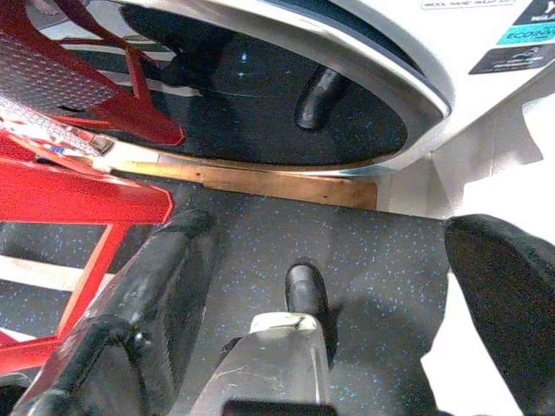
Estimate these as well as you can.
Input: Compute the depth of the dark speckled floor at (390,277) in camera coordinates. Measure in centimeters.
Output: 63.5
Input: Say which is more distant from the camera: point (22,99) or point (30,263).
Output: point (30,263)
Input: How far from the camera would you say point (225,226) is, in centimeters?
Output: 70.0
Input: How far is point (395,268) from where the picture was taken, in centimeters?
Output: 63.6
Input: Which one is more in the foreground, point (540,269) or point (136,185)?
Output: point (540,269)
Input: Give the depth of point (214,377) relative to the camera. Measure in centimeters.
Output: 20.4
